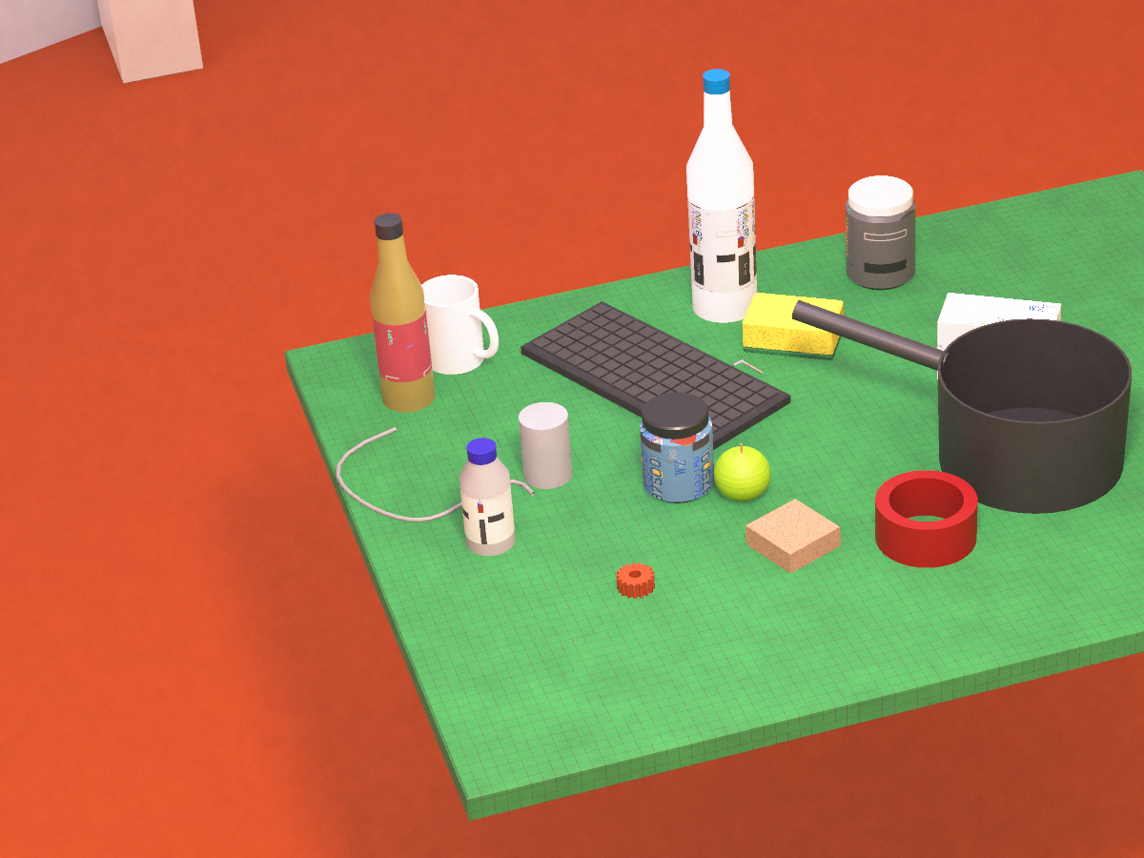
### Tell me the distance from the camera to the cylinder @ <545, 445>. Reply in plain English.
The cylinder @ <545, 445> has a depth from the camera of 9.6 feet.

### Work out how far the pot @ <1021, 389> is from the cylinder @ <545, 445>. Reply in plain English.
Taking depth into account, the pot @ <1021, 389> and the cylinder @ <545, 445> are 1.7 feet apart.

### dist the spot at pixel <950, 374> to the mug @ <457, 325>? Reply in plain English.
Taking depth into account, the spot at pixel <950, 374> and the mug @ <457, 325> are 1.9 feet apart.

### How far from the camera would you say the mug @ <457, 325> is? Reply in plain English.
The depth of the mug @ <457, 325> is 10.2 feet.

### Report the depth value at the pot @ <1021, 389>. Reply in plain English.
The depth of the pot @ <1021, 389> is 9.8 feet.

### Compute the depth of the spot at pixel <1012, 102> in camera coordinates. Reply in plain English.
From where the picture was taken, the spot at pixel <1012, 102> is about 16.1 feet away.

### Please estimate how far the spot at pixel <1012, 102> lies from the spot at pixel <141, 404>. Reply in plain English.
The segment joining the spot at pixel <1012, 102> and the spot at pixel <141, 404> has a length of 5.5 feet.

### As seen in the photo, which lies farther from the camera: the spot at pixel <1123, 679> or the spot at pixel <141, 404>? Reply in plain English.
In terms of distance to the camera, between the spot at pixel <1123, 679> and the spot at pixel <141, 404> the larger belongs to the spot at pixel <141, 404>.

